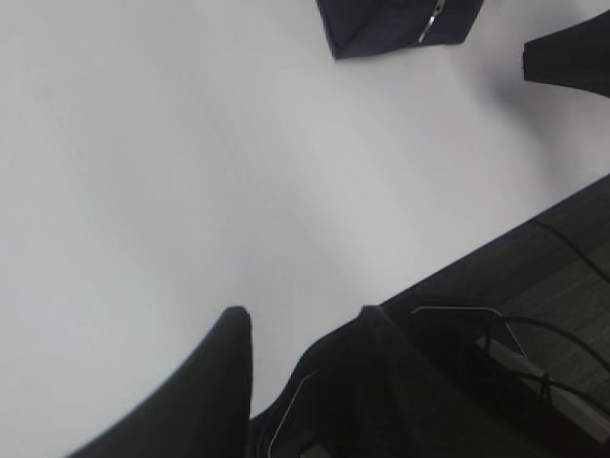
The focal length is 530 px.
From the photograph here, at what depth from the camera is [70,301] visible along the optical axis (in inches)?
15.97

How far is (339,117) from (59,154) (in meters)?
0.231

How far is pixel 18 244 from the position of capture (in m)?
0.404

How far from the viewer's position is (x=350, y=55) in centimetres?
44.6

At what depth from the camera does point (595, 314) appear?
1236mm

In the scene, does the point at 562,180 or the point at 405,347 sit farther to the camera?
the point at 562,180

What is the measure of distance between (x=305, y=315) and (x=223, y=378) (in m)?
0.345

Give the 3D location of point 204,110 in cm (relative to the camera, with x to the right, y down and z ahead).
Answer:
(-8.4, -9.9, 43.6)

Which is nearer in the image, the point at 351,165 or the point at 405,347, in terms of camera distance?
the point at 405,347

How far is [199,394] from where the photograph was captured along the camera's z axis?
0.084 m

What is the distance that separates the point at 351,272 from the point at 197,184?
146 mm

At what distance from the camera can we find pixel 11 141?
41.1cm

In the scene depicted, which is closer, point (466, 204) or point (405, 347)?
point (405, 347)

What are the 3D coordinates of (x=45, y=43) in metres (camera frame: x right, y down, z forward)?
(-0.211, -0.151, 0.423)

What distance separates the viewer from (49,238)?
1.339 feet

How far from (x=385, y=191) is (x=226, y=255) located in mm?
144

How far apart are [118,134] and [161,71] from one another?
0.211 feet

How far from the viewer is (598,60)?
318mm

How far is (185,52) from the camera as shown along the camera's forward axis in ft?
1.439

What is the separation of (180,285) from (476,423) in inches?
14.30

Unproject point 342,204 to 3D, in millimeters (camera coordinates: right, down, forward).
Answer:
(31, -20, 444)
